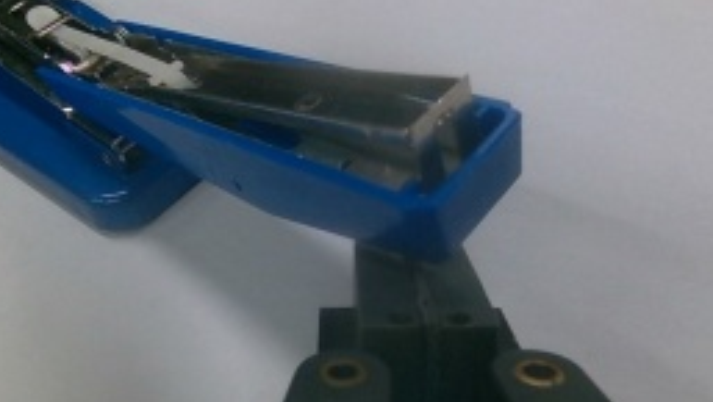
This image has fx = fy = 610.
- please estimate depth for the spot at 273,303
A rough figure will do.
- 13 centimetres.
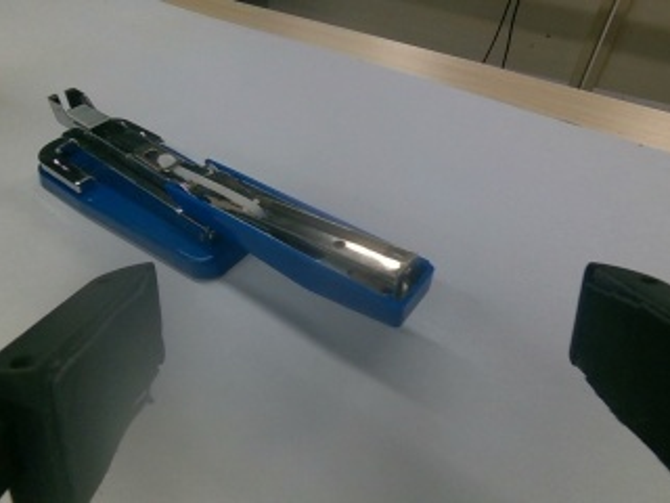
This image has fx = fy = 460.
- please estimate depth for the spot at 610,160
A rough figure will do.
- 26 centimetres.
